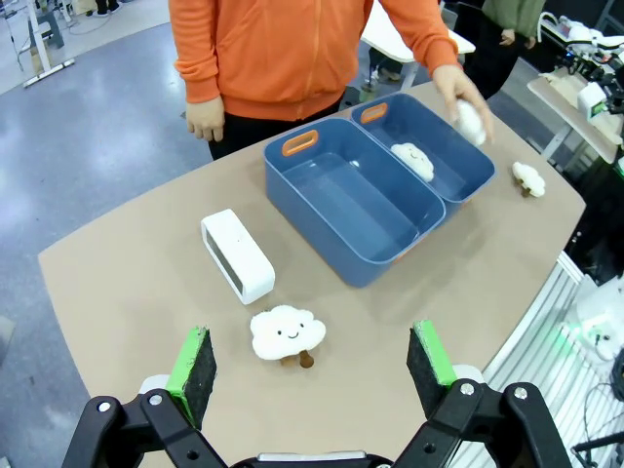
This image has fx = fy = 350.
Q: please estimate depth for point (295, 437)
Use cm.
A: 42 cm.
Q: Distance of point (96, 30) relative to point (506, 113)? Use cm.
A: 405 cm.
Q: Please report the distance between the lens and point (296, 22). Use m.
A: 0.56 m.
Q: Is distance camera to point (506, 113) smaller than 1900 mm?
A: No.
